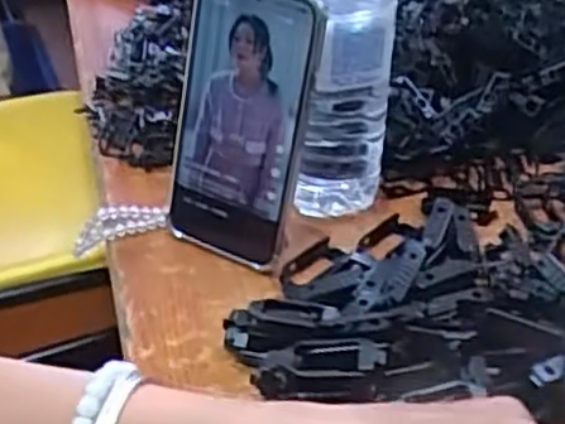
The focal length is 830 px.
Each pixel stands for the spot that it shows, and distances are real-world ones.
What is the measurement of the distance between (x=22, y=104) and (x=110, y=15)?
0.227 meters

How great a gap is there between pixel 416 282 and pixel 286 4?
17.4 cm

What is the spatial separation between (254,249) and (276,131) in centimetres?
7.9

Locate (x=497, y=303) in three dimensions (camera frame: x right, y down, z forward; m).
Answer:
(0.114, 0.049, 0.437)

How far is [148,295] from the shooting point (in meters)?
0.494

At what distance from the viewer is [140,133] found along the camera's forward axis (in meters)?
0.612

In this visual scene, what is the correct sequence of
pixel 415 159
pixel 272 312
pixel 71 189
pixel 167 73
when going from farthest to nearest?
pixel 71 189 > pixel 167 73 > pixel 415 159 > pixel 272 312

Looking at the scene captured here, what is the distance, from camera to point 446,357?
410 millimetres

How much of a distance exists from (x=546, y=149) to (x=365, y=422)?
14.52 inches

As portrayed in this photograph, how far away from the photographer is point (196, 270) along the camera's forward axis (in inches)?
20.12

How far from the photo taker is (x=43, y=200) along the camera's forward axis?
0.860 m

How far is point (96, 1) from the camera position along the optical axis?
0.799 metres

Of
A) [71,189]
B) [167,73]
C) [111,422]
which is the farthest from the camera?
[71,189]

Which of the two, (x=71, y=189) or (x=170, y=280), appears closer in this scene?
(x=170, y=280)

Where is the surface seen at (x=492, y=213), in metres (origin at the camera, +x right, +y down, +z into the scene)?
(0.141, 0.001, 0.549)

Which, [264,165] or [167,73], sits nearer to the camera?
[264,165]

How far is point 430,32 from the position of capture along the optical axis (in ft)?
2.171

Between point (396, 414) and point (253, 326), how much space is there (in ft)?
0.497

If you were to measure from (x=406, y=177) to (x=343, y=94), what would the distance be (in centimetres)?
10.0

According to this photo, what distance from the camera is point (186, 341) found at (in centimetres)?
46.3

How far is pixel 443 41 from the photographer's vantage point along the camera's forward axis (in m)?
0.639

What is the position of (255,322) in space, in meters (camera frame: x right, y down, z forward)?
(-0.014, 0.058, 0.443)

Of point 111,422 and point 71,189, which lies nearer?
point 111,422
